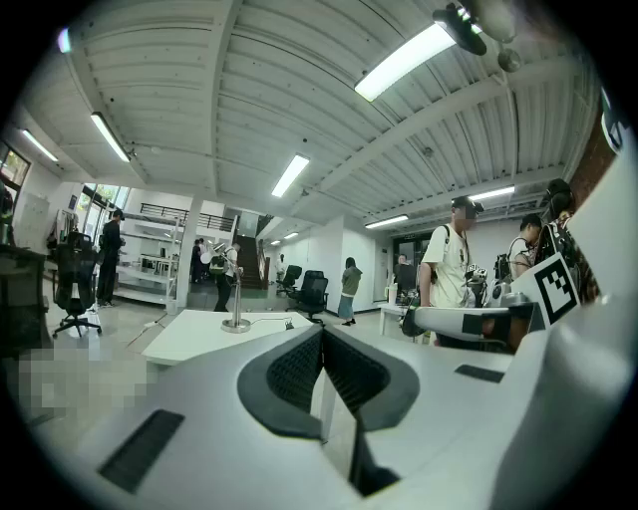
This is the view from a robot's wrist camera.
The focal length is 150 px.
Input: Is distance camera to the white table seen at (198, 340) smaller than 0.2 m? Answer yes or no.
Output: no
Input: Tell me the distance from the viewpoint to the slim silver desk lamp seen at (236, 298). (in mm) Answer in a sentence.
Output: The distance between the lens and the slim silver desk lamp seen at (236, 298) is 678 mm.
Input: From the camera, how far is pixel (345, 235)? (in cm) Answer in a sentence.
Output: Pixel (345, 235) sits 401.7 cm from the camera.
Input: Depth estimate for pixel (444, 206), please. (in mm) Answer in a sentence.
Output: Pixel (444, 206) appears at a camera distance of 3013 mm.
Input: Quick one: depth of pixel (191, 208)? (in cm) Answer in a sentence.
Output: The distance between the lens and pixel (191, 208) is 281.6 cm.
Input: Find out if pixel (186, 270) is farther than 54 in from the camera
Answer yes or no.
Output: yes
